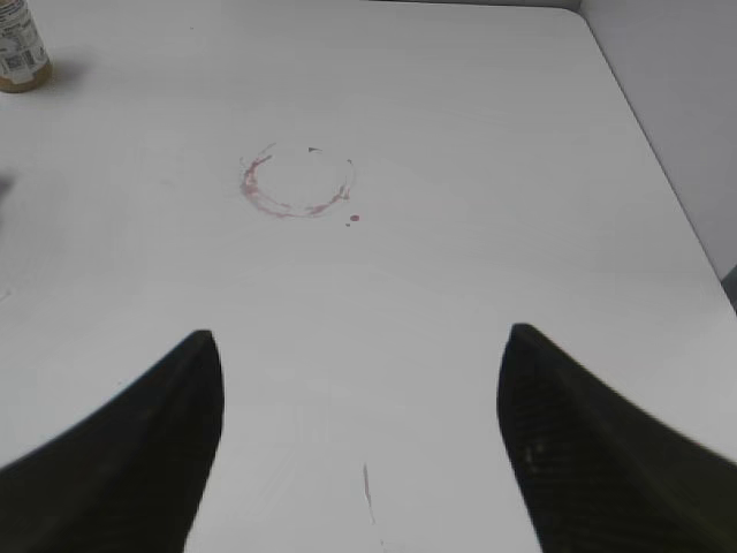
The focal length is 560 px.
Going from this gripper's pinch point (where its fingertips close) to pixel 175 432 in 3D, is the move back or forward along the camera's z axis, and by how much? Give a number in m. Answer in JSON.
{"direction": "back", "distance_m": 0.028}

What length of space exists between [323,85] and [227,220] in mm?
184

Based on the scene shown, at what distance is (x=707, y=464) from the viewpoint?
2.84 inches

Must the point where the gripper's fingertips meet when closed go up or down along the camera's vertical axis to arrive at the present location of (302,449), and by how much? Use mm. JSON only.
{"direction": "down", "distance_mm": 84}

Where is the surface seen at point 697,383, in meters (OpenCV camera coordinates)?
(0.209, 0.082, 0.364)

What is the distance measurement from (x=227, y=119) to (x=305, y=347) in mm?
236

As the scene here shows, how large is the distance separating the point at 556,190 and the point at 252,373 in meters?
0.28

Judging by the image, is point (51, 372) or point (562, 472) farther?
point (51, 372)

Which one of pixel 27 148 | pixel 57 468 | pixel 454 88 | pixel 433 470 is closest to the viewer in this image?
pixel 57 468

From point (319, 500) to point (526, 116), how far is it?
0.38m

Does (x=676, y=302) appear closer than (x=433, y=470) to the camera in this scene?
No

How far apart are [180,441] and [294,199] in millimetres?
351

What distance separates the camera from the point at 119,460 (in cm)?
7.4

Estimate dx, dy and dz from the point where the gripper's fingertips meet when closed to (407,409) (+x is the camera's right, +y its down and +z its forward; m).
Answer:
(0.023, 0.067, 0.217)

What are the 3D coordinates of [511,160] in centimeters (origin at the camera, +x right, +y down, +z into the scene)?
(12.0, -8.1, 48.3)

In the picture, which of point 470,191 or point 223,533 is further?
point 470,191

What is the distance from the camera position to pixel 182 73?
526mm

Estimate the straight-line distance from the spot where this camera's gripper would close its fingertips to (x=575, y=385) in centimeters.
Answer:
4.5

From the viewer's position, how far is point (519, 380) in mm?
108

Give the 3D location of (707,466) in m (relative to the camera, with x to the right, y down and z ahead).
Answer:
(0.042, 0.027, 0.072)

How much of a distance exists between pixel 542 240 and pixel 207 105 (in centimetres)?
30.8

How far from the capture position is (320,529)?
295 millimetres

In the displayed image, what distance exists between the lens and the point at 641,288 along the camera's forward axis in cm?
40.8

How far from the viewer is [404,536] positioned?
0.30 metres

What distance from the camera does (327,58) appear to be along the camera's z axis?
1.835 feet

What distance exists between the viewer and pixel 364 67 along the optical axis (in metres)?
0.55

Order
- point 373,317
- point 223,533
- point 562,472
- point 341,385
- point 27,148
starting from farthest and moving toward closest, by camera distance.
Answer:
point 27,148 → point 373,317 → point 341,385 → point 223,533 → point 562,472
